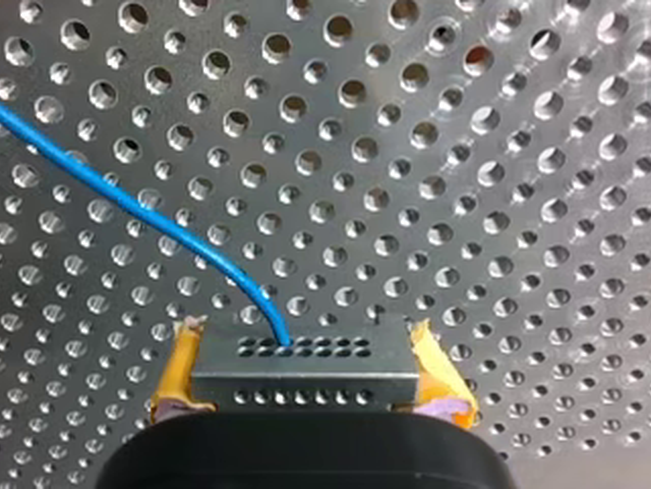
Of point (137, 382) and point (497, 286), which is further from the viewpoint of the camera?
point (137, 382)

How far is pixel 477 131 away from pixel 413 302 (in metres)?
0.074

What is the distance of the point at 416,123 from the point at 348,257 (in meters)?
0.058

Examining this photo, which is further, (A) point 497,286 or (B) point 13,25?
(A) point 497,286

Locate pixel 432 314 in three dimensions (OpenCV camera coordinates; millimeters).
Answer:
(43, 29, 252)

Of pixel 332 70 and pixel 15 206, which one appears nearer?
pixel 332 70

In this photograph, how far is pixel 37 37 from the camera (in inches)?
7.55

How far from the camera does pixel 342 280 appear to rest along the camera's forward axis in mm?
242

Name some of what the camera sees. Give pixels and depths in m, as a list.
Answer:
- perforated table (519, 204): 0.225 m

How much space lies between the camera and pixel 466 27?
0.632 feet

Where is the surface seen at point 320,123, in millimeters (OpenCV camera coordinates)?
(-2, -41, 208)

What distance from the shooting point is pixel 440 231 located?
0.776ft

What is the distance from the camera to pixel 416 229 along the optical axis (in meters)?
0.230

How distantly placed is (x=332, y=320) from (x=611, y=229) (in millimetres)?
111

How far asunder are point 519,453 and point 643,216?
130mm

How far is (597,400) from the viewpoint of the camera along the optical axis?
277mm

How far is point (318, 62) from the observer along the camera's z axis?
0.200m

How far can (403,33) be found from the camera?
0.633 feet
